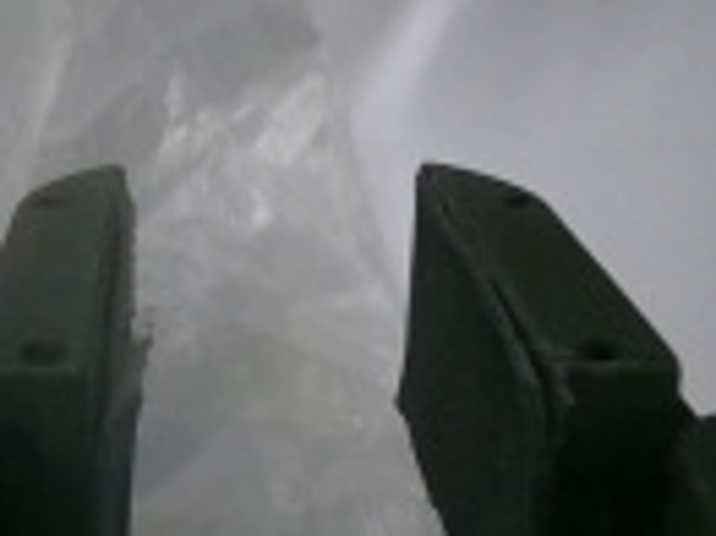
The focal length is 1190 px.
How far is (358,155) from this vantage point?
16.3 centimetres

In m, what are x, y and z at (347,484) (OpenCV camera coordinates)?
(-0.002, 0.023, 0.132)

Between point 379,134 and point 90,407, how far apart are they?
0.10 m

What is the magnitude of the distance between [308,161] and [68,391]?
0.09 m

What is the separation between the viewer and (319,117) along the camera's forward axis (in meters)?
0.16

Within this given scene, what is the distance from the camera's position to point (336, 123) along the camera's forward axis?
16.3 centimetres

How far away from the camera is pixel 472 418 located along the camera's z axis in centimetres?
8.6

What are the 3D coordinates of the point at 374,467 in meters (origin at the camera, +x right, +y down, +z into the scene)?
(0.001, 0.022, 0.134)

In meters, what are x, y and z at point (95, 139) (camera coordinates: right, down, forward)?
(-0.036, -0.017, 0.156)

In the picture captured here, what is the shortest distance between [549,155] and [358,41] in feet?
0.11

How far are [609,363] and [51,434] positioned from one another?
0.111 feet

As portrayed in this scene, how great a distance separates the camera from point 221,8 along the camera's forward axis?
16.7cm

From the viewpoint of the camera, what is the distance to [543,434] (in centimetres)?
7.5

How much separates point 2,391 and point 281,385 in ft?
0.23

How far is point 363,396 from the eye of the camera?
0.460 ft

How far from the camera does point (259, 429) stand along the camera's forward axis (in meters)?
0.13

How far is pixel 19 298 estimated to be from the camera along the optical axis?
78mm

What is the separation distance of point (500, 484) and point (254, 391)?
60mm
